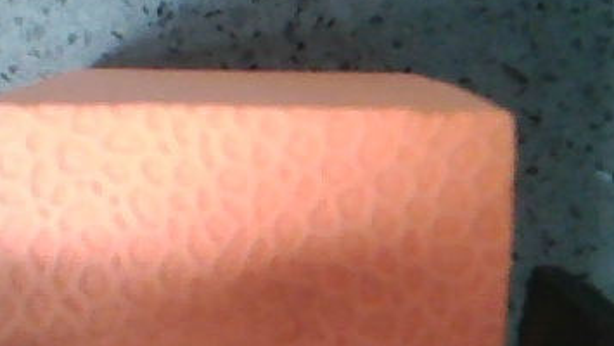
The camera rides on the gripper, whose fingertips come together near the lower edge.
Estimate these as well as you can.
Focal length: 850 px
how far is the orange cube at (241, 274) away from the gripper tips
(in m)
0.028 m.
